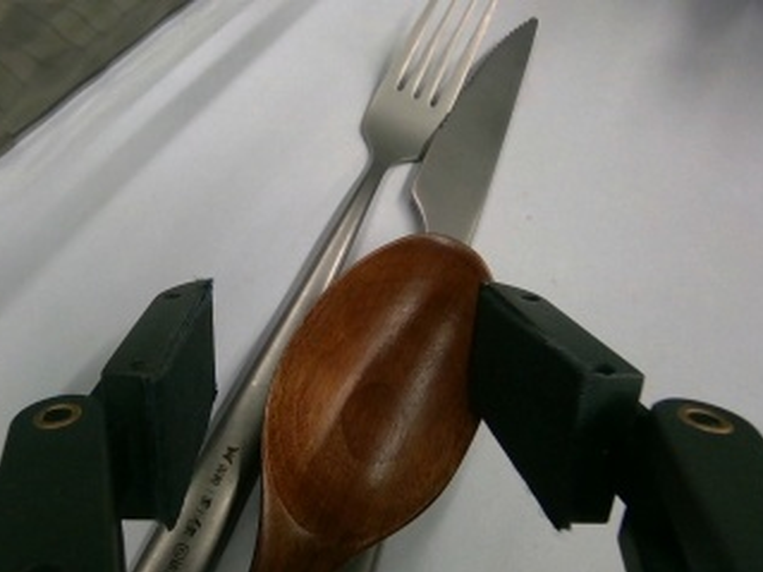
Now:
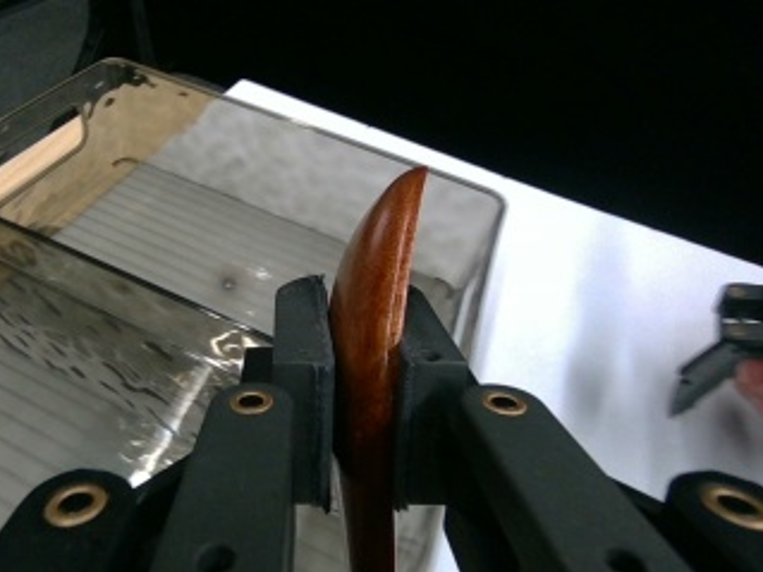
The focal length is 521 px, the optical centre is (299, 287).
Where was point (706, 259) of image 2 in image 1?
out of view
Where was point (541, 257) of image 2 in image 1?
out of view
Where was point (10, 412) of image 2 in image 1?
out of view
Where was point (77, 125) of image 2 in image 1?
out of view
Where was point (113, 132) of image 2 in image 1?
out of view
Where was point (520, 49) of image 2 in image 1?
out of view
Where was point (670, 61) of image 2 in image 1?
out of view
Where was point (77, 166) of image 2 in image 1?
out of view
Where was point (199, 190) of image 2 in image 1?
out of view
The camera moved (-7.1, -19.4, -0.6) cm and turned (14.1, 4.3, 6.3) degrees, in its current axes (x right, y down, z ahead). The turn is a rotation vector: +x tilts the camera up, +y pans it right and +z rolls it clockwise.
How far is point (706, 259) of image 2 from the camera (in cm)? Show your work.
Match in image 1: out of view, so can't triangulate
Depth ≈ 40.4 cm
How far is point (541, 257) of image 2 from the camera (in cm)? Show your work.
Match in image 1: out of view, so can't triangulate
Depth ≈ 37.4 cm
